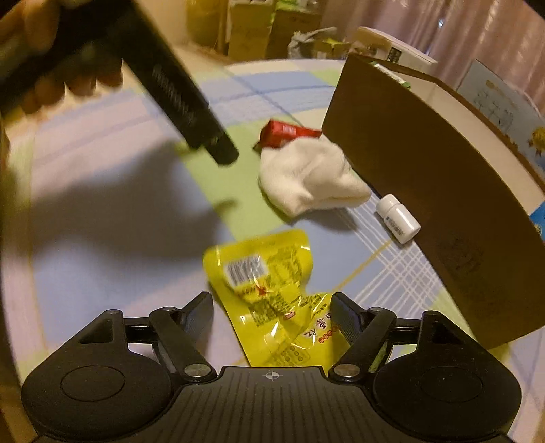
Measured end to end, the barcode at (x=243, y=271) is approximately 25 mm.
The camera is separated from the brown box at (x=398, y=136) by 213 mm.
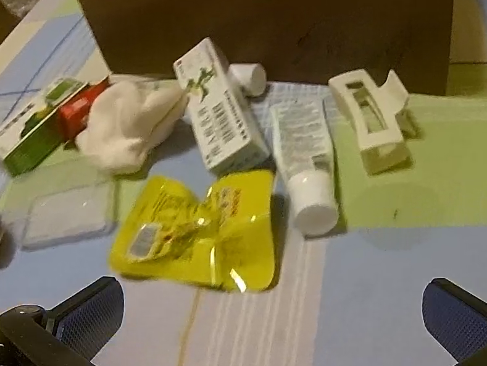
The camera is separated from the white tube at (x=303, y=143) by 334 mm.
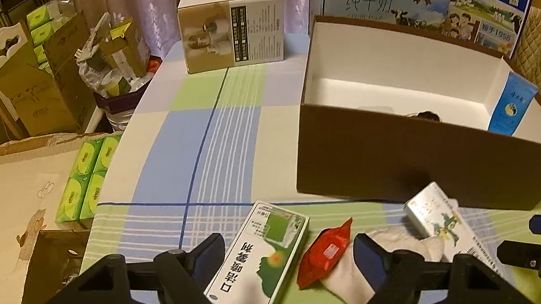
The camera is separated from the brown box at (x=368, y=71) by 440 mm.
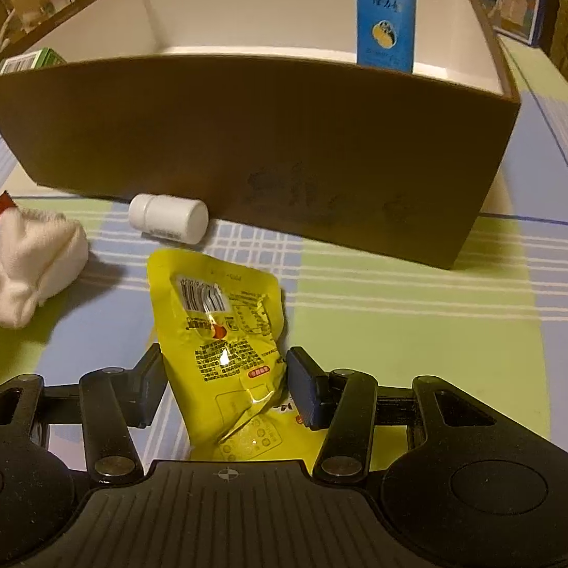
The camera is separated from the small white bottle at (x=172, y=218) by 228 mm.
